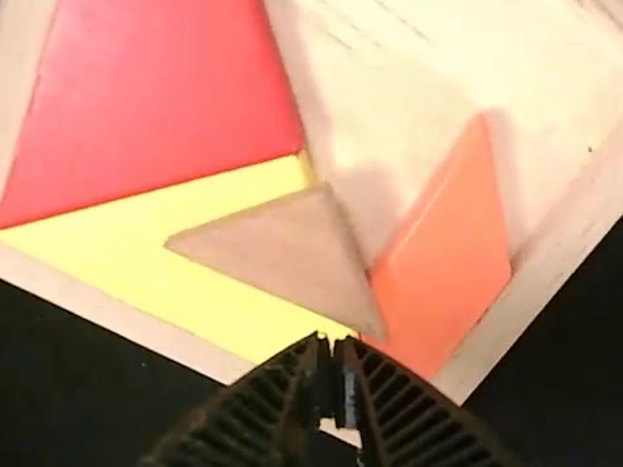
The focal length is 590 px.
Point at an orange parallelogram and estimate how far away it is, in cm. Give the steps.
Position in the image: (443, 264)
Opposite edges: (407, 215), (505, 284)
Span in the image = sqrt((505 - 407)^2 + (284 - 215)^2) = 120 px
Actual span: about 2.6 cm
Depth = focal length * actual span / span in the image = 590 * 2.6 / 120 = 12.8 cm
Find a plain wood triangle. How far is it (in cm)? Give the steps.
Position in the image: (280, 244)
Opposite edges: (272, 294), (319, 184)
Span in the image = sqrt((319 - 272)^2 + (294 - 184)^2) = 120 px
Actual span: about 2.6 cm
Depth = focal length * actual span / span in the image = 590 * 2.6 / 120 = 12.8 cm
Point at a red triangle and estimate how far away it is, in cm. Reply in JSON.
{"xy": [142, 87], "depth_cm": 11.2}
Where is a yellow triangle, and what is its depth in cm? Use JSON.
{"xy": [102, 251], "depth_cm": 12.8}
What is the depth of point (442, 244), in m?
0.12
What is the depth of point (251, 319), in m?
0.14
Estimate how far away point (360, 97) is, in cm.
11.6
